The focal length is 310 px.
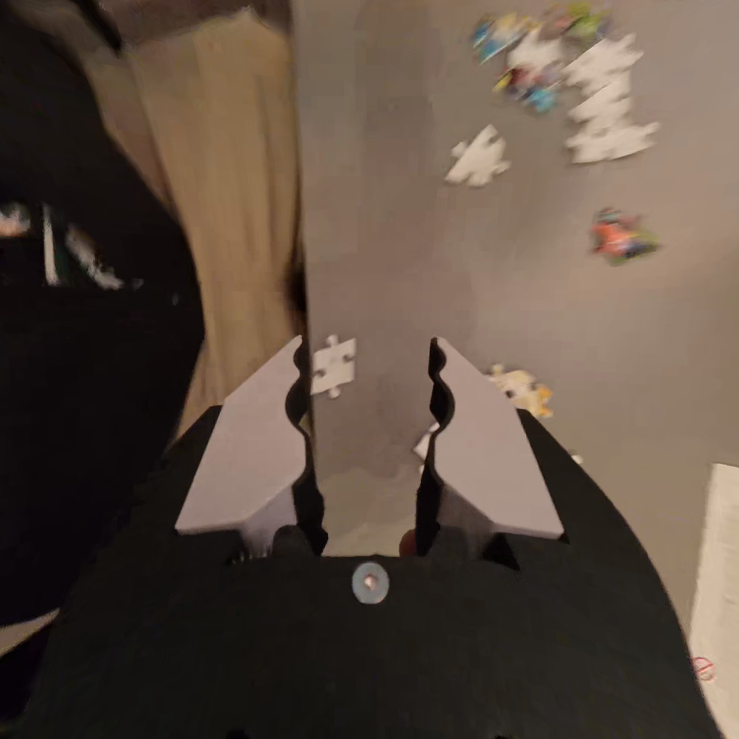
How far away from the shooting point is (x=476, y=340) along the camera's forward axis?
7.71 inches

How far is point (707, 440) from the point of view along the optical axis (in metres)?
0.18

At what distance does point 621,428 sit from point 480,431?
15.6cm

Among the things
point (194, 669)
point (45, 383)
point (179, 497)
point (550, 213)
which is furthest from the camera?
point (550, 213)

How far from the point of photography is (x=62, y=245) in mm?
159

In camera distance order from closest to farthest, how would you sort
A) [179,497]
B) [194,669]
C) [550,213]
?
[194,669] → [179,497] → [550,213]

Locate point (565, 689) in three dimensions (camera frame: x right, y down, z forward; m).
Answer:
(0.025, 0.041, 0.040)

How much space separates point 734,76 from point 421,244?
0.22 meters

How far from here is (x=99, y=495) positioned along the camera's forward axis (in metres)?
0.18

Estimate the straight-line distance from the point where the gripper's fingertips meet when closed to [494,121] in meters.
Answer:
0.18

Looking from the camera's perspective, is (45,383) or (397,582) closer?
(397,582)

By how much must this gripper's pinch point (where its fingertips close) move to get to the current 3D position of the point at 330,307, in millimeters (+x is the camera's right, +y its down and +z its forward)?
(-27, -26, 54)

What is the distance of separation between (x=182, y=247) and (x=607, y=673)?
0.27 m

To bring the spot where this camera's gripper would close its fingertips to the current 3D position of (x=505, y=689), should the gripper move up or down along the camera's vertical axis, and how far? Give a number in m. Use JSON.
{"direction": "down", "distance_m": 0.056}

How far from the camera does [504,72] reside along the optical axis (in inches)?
8.19

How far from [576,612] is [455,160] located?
0.786ft

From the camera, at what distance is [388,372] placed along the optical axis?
0.653 ft

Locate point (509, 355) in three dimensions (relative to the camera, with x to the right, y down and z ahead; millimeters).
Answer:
(87, -9, 193)

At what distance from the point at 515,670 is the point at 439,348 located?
0.309 feet

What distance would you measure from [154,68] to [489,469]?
35.4cm

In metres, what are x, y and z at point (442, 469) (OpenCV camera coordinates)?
(0.017, 0.024, 0.073)

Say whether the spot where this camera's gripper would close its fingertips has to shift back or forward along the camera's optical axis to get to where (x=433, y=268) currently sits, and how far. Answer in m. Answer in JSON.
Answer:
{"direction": "forward", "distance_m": 0.050}

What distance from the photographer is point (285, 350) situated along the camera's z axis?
4.66 inches

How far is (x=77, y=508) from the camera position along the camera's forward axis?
0.564 ft

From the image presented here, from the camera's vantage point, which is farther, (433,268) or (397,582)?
(433,268)

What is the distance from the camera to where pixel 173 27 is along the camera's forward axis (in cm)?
103.9
